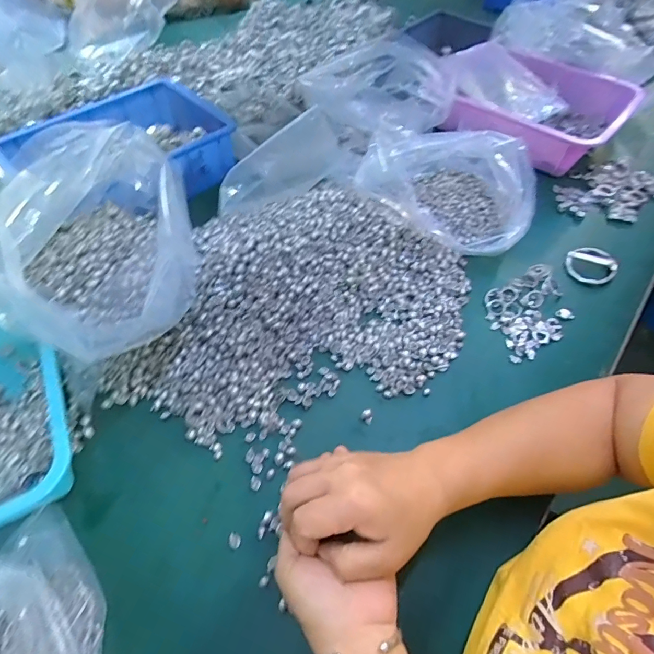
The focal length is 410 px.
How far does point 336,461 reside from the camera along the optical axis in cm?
30.7

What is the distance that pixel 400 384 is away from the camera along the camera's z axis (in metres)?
0.45

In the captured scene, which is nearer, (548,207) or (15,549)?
(15,549)

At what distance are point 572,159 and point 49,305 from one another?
690 mm

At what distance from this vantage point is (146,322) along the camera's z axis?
16.69 inches

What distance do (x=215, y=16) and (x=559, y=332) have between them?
3.569 ft

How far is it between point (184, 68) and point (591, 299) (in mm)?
834

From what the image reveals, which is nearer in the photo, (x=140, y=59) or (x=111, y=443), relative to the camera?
(x=111, y=443)

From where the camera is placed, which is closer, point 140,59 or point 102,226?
point 102,226

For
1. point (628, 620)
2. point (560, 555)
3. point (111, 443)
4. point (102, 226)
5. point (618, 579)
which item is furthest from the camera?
point (102, 226)

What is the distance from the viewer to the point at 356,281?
50.4cm

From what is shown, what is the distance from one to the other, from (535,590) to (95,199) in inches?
23.36

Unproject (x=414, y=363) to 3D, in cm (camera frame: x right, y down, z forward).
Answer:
(9.9, 4.1, 46.1)

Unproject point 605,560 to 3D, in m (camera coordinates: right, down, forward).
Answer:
(0.166, 0.139, 0.243)

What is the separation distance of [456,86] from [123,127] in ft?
1.62

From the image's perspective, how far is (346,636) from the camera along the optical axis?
25.7cm

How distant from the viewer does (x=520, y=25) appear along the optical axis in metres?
0.66

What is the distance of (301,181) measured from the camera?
1.923 feet

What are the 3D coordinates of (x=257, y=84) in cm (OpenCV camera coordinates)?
(-13.1, -45.3, 76.5)

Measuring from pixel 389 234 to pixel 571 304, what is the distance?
0.783 ft

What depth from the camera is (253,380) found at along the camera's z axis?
1.460 feet

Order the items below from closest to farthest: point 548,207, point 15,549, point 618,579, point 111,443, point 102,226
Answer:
point 618,579, point 15,549, point 111,443, point 102,226, point 548,207

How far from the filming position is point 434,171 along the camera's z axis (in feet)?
2.00
